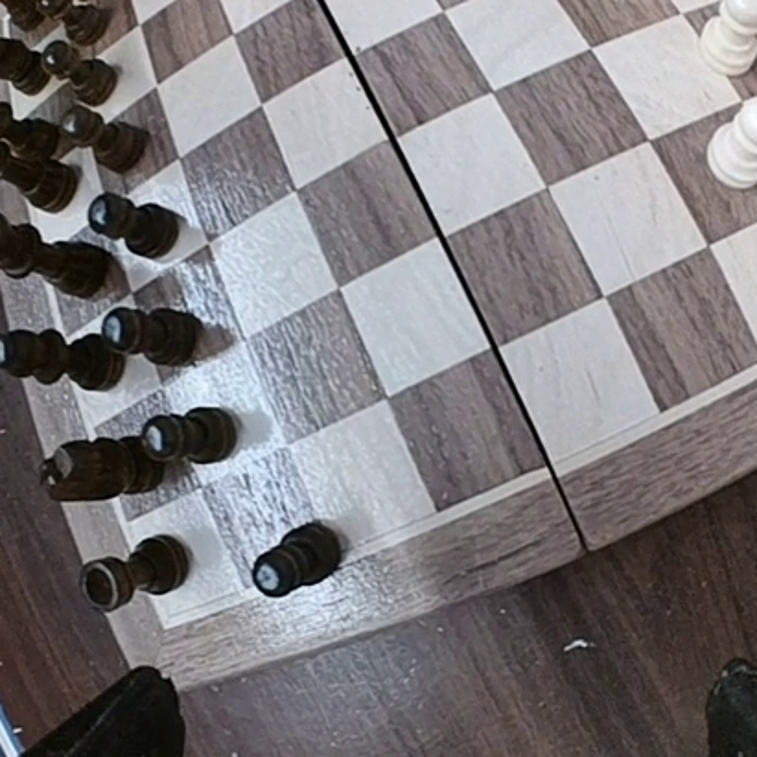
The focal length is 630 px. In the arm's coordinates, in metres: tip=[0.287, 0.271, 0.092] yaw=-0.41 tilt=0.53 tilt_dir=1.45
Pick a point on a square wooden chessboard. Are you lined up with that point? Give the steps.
Square wooden chessboard: pixel (501, 337)
Spot straight below the gripper: (487, 588)
Offset right in the image ≈ 0.007 m
Offset up in the image ≈ 0.067 m
Image right, in the arm's axes = (cos(yaw), sin(yaw)) = (cos(-0.41), sin(-0.41)) = (0.917, -0.399)
Image up, in the arm's axes = (-sin(yaw), cos(yaw)) = (0.399, 0.917)
Move = offset right * image right + offset up * image up = 0.007 * (0.917, -0.399) + 0.067 * (0.399, 0.917) = (0.033, 0.059) m
New position = tip + move = (0.287, 0.271) + (0.033, 0.059) = (0.320, 0.330) m
Length of the move = sqrt(0.033^2 + 0.059^2) = 0.068 m
Lined up (within 0.02 m)? 0.068 >= 0.02, so no
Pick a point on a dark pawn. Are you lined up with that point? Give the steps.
Dark pawn: pixel (116, 140)
Spot straight below the gripper: (487, 588)
Offset right in the image ≈ -0.103 m
Offset up in the image ≈ 0.132 m
Image right, in the arm's axes = (cos(yaw), sin(yaw)) = (cos(-0.41), sin(-0.41)) = (0.917, -0.399)
Image up, in the arm's axes = (-sin(yaw), cos(yaw)) = (0.399, 0.917)
Move = offset right * image right + offset up * image up = -0.103 * (0.917, -0.399) + 0.132 * (0.399, 0.917) = (-0.042, 0.162) m
New position = tip + move = (0.287, 0.271) + (-0.042, 0.162) = (0.245, 0.433) m
Length of the move = sqrt((-0.042)^2 + 0.162^2) = 0.167 m
Lined up (within 0.02 m)? 0.167 >= 0.02, so no
